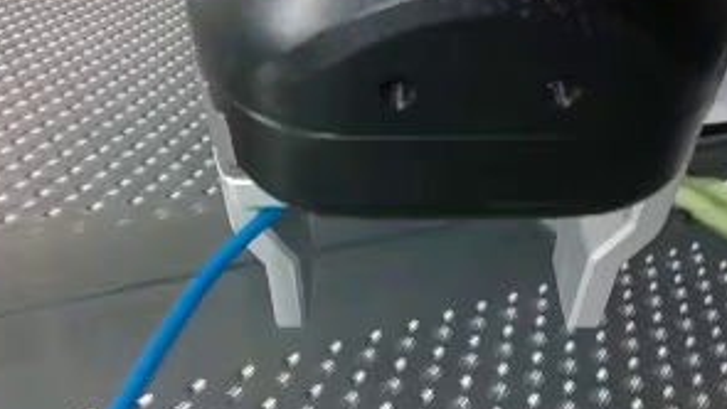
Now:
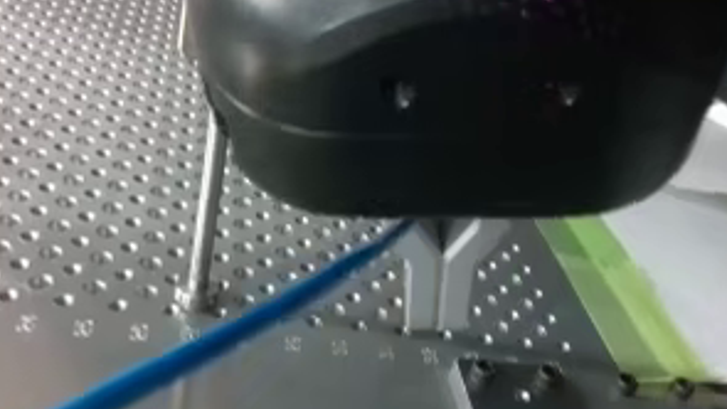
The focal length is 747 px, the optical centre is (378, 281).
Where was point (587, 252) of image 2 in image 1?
hidden
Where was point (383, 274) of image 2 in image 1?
hidden
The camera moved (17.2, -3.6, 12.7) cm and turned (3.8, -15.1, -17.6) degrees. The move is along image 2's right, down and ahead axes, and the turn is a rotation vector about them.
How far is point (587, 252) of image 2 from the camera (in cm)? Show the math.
In image 1: hidden, so can't triangulate
Depth ≈ 43.2 cm
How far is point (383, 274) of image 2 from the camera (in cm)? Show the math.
In image 1: hidden, so can't triangulate
Depth ≈ 36.4 cm
